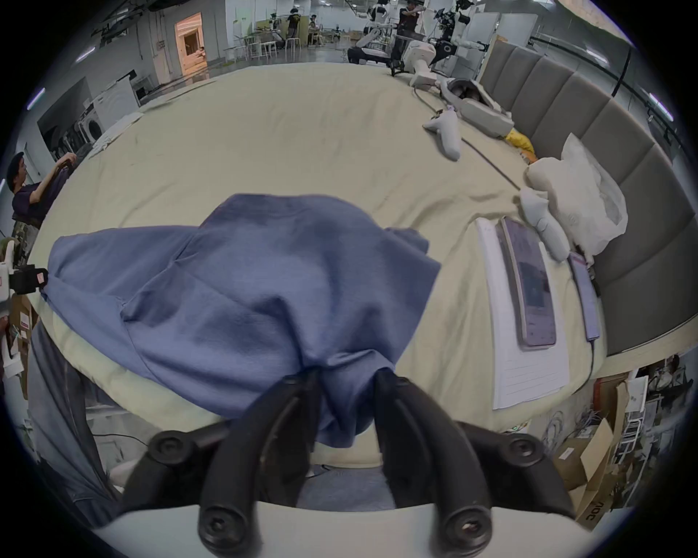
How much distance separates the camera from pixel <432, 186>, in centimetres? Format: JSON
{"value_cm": 22}
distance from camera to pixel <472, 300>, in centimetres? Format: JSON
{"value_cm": 17}
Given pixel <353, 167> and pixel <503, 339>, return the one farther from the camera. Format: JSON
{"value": "pixel <353, 167>"}
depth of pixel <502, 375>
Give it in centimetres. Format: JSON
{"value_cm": 14}
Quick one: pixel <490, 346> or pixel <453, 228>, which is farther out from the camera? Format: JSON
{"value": "pixel <453, 228>"}
